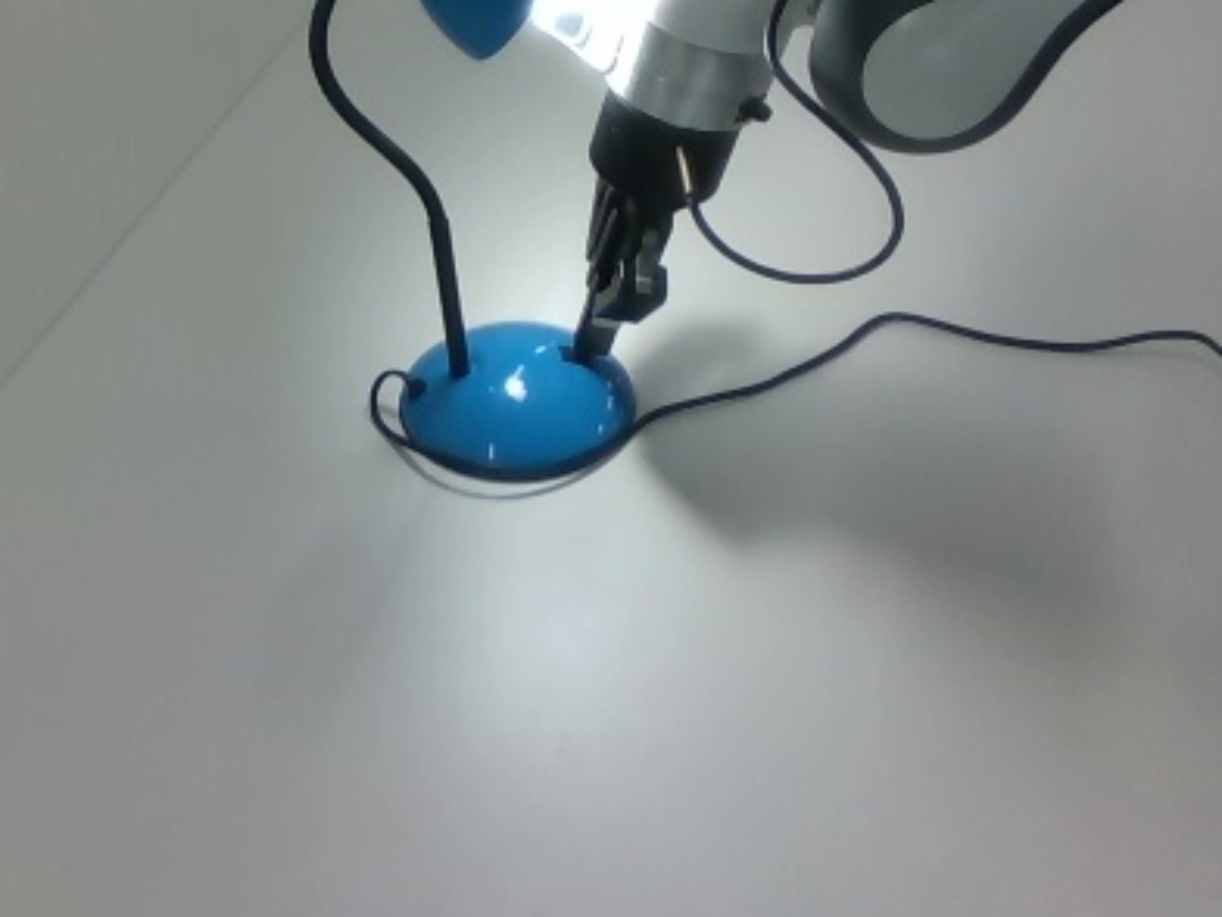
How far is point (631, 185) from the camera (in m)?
1.01
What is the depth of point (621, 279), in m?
1.02
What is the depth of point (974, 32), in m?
0.83
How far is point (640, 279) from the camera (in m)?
1.02
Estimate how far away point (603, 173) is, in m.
1.02
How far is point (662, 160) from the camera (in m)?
0.99
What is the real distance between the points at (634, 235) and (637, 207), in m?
0.02
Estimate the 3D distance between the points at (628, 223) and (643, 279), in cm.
3.3
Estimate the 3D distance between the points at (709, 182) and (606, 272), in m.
0.09
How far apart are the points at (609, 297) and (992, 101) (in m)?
0.26
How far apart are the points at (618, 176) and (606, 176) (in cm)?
0.9
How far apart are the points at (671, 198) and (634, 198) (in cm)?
2.0
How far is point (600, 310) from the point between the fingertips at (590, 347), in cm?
6.6
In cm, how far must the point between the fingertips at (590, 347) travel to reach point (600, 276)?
6.7
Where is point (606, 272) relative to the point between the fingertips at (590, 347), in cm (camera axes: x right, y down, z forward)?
0.3, -4.3, -5.5
